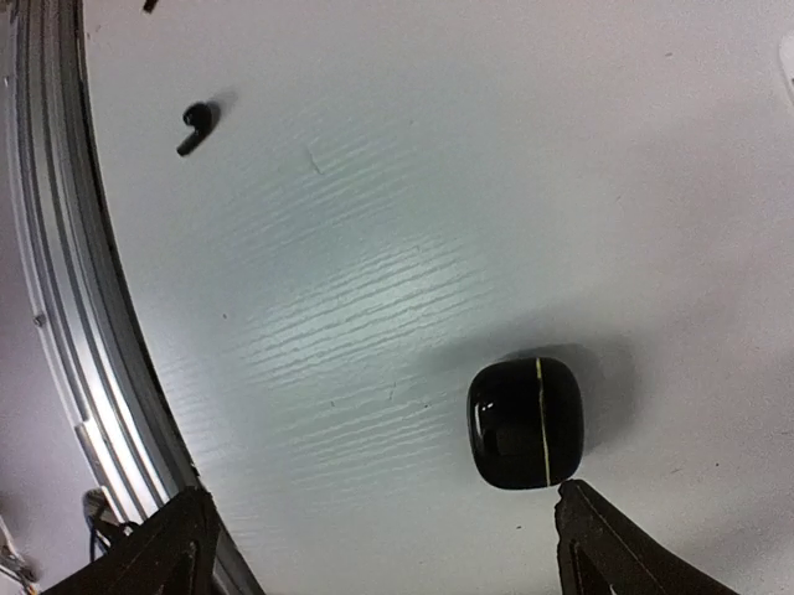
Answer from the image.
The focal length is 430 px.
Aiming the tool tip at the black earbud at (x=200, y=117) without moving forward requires 9.7 centimeters left and 8.7 centimeters up.
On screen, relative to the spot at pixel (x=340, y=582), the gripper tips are higher.
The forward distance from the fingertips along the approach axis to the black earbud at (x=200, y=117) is 16.1 centimeters.
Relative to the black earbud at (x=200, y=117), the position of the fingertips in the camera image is lower.
